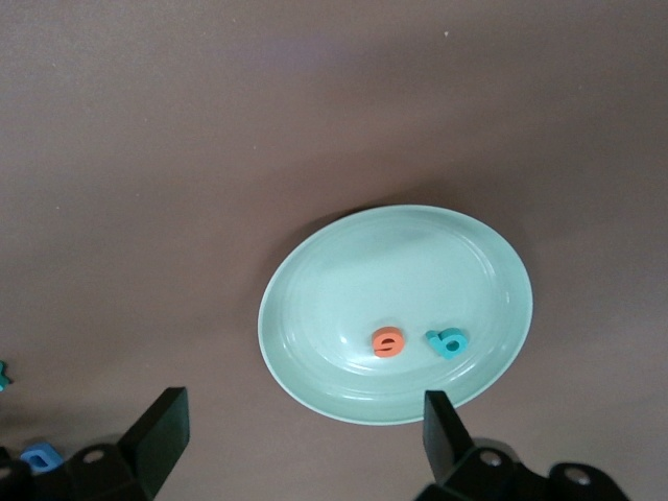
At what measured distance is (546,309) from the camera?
0.321 metres

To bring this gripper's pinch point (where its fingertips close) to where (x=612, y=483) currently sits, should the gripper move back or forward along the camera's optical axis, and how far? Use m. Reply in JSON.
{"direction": "back", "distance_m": 0.069}

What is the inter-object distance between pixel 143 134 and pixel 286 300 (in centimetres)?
14.3

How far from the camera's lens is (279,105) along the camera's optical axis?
9.45 inches

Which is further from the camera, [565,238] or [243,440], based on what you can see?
[243,440]

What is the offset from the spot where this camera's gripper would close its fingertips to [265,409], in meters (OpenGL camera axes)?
(-0.054, -0.085, -0.205)

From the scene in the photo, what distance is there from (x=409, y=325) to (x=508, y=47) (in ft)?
0.656

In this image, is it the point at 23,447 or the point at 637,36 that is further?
the point at 23,447

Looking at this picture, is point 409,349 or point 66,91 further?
point 409,349

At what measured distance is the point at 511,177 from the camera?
266 mm

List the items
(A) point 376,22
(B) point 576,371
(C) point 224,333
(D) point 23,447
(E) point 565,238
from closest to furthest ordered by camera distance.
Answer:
(A) point 376,22, (E) point 565,238, (C) point 224,333, (B) point 576,371, (D) point 23,447

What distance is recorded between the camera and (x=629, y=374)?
359mm

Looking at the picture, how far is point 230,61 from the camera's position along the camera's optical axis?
227 mm

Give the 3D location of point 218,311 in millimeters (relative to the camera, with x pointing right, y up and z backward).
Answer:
(-91, -46, -313)

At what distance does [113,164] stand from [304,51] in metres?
0.139

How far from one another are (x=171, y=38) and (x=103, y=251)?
0.152 m

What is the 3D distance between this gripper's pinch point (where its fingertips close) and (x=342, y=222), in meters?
0.120

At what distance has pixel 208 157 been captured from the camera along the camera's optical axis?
0.254 metres

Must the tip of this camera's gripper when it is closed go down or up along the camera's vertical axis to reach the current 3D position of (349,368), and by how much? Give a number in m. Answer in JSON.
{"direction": "down", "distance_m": 0.037}

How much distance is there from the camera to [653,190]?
0.273m

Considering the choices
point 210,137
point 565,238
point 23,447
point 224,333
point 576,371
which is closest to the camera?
point 210,137

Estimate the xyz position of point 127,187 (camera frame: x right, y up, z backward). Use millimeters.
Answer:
(-136, 42, -262)

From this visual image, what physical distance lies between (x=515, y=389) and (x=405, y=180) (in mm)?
232

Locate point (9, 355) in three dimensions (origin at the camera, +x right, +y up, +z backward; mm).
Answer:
(-267, -85, -327)

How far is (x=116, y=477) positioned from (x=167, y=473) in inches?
1.57

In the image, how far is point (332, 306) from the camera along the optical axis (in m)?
0.305

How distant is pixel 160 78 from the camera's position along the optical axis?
0.230m
